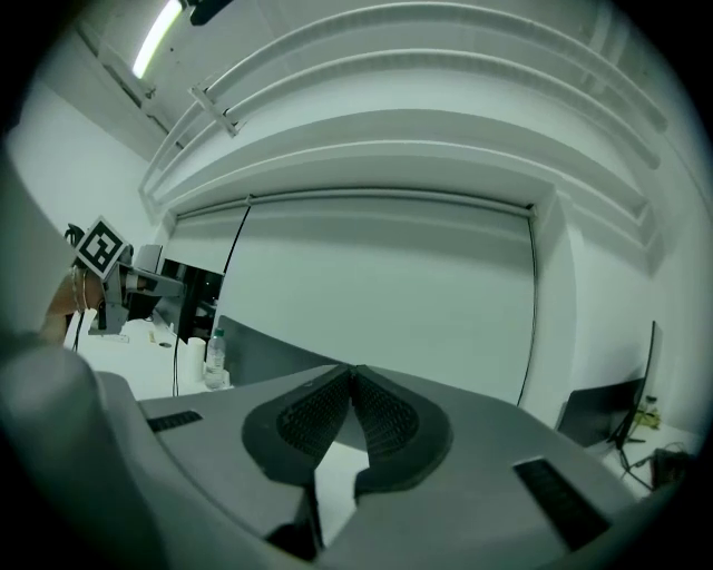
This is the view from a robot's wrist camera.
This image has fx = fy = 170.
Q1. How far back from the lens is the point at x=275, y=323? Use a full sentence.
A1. In this image, the depth of the point at x=275, y=323 is roughly 31.1 in.

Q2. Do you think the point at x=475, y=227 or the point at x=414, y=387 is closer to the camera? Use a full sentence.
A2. When the point at x=475, y=227 and the point at x=414, y=387 are compared by distance to the camera, the closer is the point at x=414, y=387.

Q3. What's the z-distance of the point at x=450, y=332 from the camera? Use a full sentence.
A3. From the look of it, the point at x=450, y=332 is 23.0 in from the camera.

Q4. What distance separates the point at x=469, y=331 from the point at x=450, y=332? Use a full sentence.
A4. The point at x=469, y=331 and the point at x=450, y=332 are 3.0 in apart.

